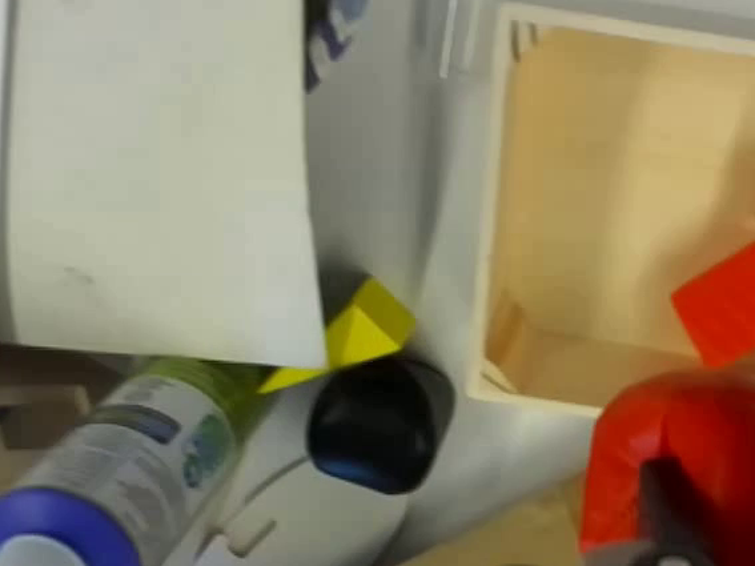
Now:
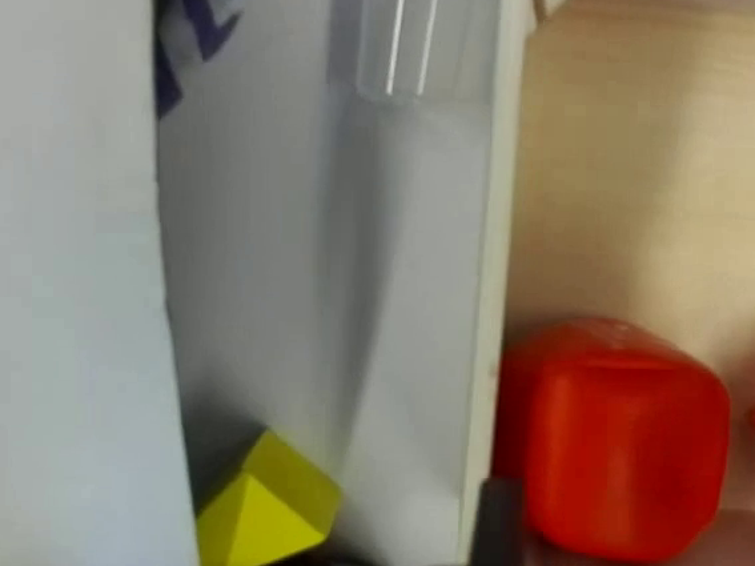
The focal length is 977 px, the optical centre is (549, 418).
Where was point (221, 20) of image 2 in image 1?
[342, 39]
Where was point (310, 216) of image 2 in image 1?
[400, 145]
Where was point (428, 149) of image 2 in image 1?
[473, 106]
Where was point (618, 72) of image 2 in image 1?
[597, 61]
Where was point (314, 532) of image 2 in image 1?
[394, 344]
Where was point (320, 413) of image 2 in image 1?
[403, 269]
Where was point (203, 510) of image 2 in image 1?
[329, 326]
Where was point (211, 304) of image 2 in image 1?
[338, 196]
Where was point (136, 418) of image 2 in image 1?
[293, 271]
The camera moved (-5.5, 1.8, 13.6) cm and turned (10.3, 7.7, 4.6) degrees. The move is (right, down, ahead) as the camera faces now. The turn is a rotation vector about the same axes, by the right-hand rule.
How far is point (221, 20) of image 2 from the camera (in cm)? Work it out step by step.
Match in image 1: (342, 39)
Lens distortion: small
Without the rotation = (342, 39) rotated by (-10.3, -7.7, -4.6) degrees = (191, 242)
Parallax in y = 242 − 20 = 222 px
Pixels from centre = 242 − 418 = -176 px
Depth = (focal length × move down − pixels from centre × move ahead) ÷ parallax = (977 × 1.8 − (-176) × 13.6) ÷ 222 = (1758.6 − (-2393.6)) ÷ 222 = 4152.2 ÷ 222 = 18.7 cm
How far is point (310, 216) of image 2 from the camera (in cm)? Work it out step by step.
Match in image 1: (400, 145)
Lens distortion: small
Without the rotation = (400, 145) rotated by (-10.3, -7.7, -4.6) degrees = (254, 340)
Parallax in y = 340 − 216 = 124 px
Pixels from centre = 340 − 418 = -78 px
Depth = (focal length × move down − pixels from centre × move ahead) ÷ parallax = (977 × 1.8 − (-78) × 13.6) ÷ 124 = (1758.6 − (-1060.8)) ÷ 124 = 2819.4 ÷ 124 = 22.7 cm
